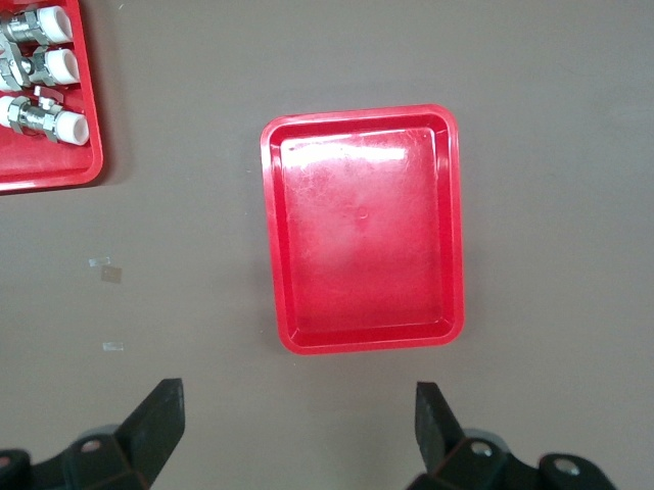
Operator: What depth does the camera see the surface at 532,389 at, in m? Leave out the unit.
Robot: 0.599
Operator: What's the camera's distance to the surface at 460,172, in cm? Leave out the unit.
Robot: 55.5
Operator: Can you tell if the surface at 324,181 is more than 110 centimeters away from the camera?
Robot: no
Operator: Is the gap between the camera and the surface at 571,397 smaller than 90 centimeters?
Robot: yes
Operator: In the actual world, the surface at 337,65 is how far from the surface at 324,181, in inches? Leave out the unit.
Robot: 6.2
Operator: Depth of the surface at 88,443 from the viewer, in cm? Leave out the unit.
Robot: 10.6
